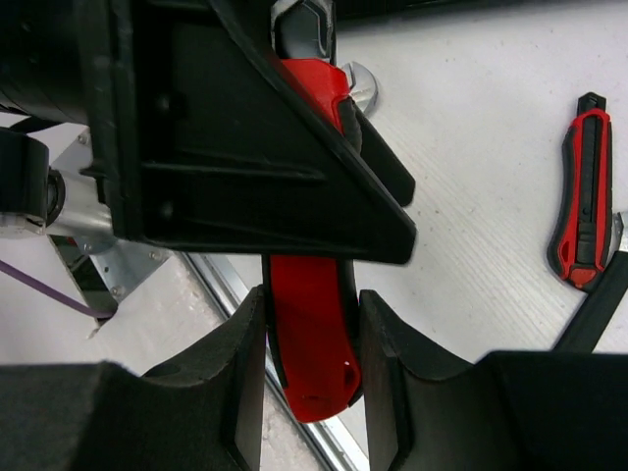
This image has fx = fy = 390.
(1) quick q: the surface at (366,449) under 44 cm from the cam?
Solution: yep
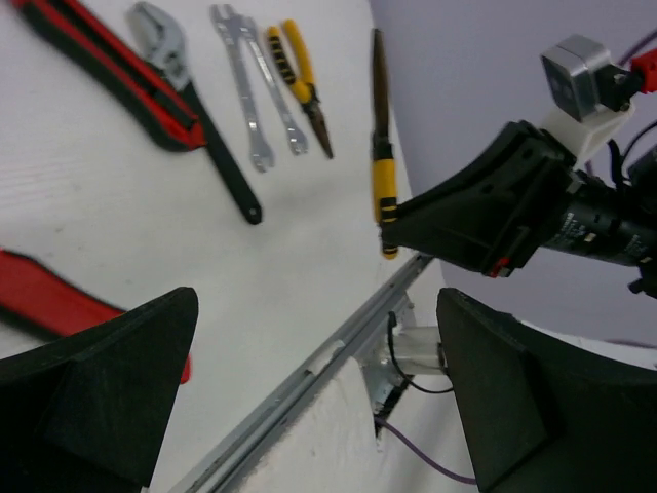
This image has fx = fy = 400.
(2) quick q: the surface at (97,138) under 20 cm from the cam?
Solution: nope
